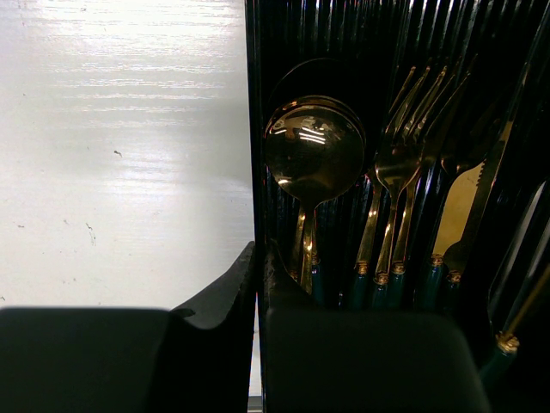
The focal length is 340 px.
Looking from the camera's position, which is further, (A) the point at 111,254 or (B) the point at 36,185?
(A) the point at 111,254

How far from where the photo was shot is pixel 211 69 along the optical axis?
5.46 inches

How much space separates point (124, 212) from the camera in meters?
0.17

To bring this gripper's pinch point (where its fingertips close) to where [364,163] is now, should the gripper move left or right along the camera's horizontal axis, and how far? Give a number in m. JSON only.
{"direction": "right", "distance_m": 0.045}

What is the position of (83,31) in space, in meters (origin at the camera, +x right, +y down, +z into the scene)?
(-0.074, -0.069, 0.130)

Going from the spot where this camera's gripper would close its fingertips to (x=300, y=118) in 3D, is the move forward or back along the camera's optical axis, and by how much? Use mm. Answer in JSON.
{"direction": "back", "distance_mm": 23}

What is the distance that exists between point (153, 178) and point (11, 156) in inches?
2.56

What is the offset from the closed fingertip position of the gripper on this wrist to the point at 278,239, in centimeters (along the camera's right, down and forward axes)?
(0.8, -0.2, 1.8)

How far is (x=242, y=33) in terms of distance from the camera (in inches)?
5.19

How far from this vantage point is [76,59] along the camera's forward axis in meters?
0.14

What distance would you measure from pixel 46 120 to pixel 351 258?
158mm

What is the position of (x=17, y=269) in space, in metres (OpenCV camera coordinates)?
(-0.149, 0.035, 0.193)

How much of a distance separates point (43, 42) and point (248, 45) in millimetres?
81

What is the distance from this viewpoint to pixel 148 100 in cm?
14.4

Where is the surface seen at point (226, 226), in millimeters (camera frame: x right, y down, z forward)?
(-26, 9, 181)

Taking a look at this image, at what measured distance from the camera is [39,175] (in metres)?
0.16

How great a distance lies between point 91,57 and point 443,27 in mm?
136

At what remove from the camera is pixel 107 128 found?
0.15 m

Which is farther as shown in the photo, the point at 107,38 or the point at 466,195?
the point at 466,195

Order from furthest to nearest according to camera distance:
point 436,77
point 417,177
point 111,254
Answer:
point 111,254, point 417,177, point 436,77

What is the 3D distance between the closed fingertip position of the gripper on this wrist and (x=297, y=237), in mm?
22

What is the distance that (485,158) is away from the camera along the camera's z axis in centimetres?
14.9

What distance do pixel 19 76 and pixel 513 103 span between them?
0.20 metres

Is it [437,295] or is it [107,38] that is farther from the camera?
[437,295]

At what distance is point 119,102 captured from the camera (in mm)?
144

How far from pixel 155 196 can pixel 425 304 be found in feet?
0.53

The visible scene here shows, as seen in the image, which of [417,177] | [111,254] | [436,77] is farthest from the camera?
[111,254]
